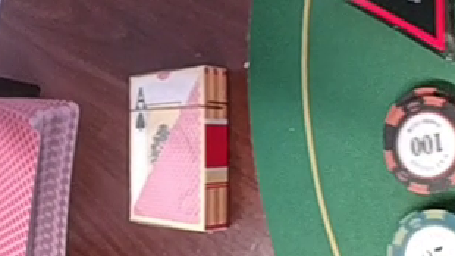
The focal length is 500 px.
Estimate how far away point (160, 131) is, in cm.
29.3
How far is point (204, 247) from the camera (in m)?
0.292
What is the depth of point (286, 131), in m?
0.249
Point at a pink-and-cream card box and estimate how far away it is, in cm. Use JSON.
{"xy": [178, 106], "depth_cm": 28.2}
